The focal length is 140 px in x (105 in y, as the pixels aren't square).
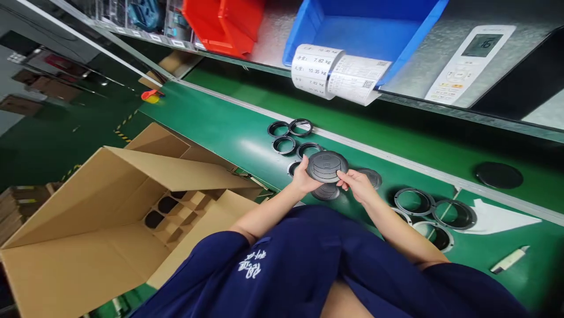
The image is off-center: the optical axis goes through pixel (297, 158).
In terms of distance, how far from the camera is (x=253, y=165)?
0.733 metres

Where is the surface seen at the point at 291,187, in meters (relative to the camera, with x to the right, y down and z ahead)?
(-0.017, 0.106, 0.382)

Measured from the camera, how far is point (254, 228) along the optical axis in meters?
0.328

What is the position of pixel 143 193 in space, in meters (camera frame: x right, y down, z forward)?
(-0.917, 0.284, 0.835)

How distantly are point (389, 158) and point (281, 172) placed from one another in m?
0.492

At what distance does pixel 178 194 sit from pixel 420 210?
4.082ft

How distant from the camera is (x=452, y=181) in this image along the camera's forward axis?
0.542 metres

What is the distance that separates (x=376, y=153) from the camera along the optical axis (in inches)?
24.96

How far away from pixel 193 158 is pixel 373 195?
1.135 m

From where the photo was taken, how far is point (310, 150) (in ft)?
2.115

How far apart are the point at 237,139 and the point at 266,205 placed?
1.991 feet

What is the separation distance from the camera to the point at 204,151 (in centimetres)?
98.3

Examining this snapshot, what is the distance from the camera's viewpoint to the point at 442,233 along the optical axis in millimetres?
476

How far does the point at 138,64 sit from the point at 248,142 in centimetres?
110.2

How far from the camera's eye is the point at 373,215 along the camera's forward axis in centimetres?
34.6

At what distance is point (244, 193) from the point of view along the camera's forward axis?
37.97 inches

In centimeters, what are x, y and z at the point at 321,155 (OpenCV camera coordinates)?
(6.7, -0.8, 39.5)
